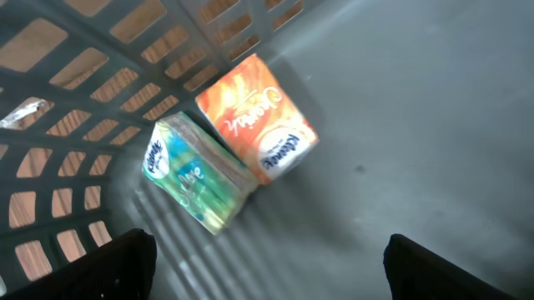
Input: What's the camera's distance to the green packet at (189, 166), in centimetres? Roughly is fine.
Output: About 17 centimetres.
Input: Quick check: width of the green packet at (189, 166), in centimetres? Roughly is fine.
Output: Around 5 centimetres, I'd say.
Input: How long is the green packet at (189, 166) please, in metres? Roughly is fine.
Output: Around 0.07 metres long.
